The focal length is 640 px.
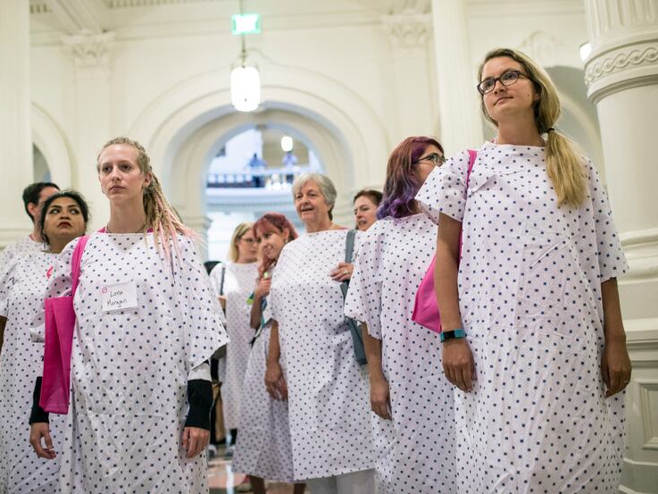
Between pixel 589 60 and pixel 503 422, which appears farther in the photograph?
pixel 589 60

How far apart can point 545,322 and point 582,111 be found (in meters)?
8.34

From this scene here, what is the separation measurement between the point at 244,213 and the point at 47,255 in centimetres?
1687

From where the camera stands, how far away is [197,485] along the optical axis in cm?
216

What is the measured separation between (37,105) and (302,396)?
22.9ft

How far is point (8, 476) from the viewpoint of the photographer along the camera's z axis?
112 inches

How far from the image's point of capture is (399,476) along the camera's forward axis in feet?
8.25

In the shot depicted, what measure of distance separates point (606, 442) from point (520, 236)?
0.65 m

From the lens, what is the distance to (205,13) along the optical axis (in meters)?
8.87

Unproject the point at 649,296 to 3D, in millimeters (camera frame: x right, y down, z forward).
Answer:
(1583, 243, 3161)

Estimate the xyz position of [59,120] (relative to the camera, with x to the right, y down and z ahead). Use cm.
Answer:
(-362, -170, 858)

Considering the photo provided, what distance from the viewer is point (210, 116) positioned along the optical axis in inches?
363

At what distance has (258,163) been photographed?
20.0 m

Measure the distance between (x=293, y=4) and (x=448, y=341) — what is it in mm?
7856

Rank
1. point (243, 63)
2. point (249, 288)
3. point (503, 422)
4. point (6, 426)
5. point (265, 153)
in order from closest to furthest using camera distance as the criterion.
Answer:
point (503, 422), point (6, 426), point (249, 288), point (243, 63), point (265, 153)

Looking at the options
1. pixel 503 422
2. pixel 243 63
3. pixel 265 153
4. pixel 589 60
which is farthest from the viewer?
pixel 265 153

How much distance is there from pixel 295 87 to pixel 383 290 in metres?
6.60

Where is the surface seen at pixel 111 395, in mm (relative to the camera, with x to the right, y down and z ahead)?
(-701, 477, 2058)

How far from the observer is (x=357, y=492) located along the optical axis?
10.4 feet

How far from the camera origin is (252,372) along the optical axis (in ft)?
13.4

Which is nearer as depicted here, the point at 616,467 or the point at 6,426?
the point at 616,467

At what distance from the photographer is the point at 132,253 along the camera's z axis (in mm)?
2212

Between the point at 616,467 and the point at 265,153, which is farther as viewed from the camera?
the point at 265,153
